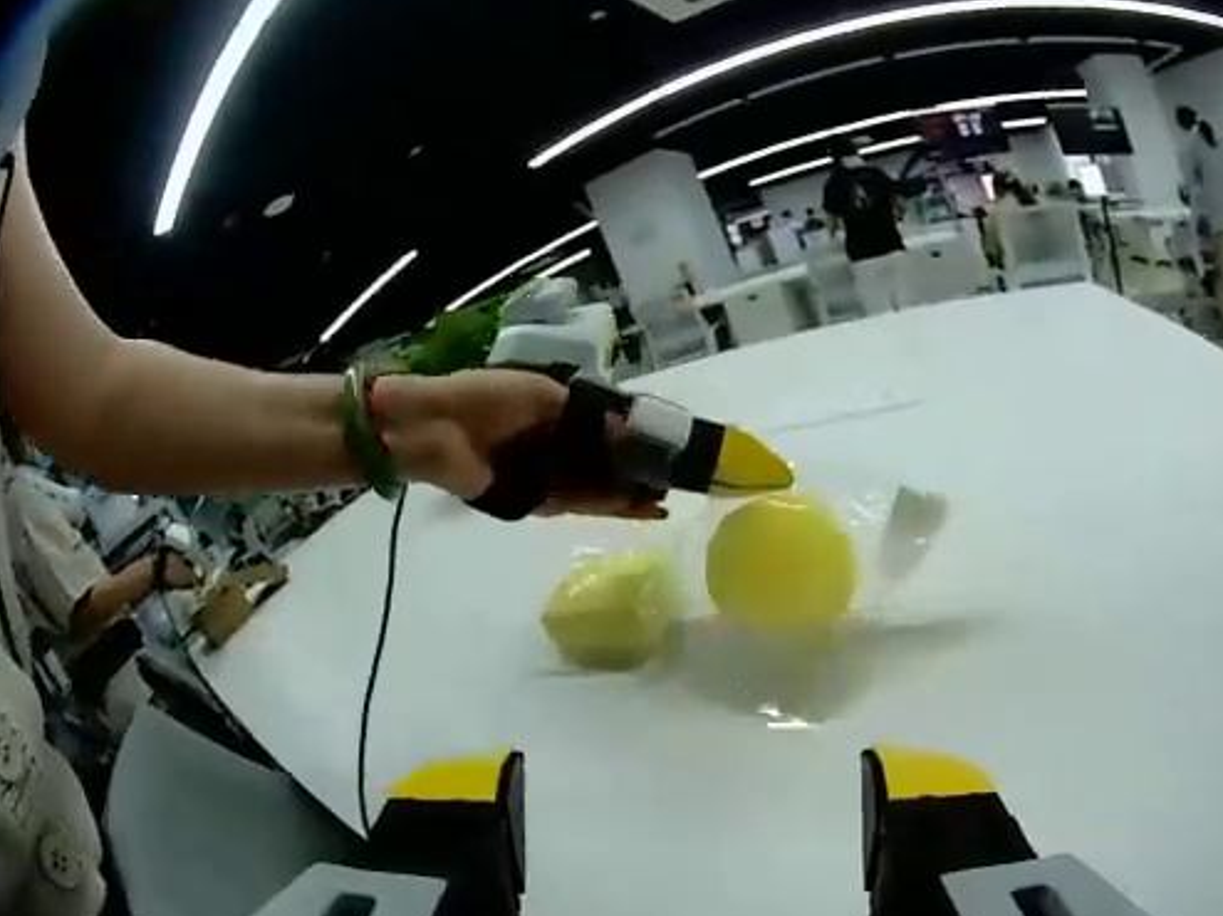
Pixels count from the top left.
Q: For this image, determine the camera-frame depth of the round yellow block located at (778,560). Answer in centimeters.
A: Approximately 27.3 centimeters.
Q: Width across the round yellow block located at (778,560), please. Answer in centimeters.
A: Approximately 8.1 centimeters.
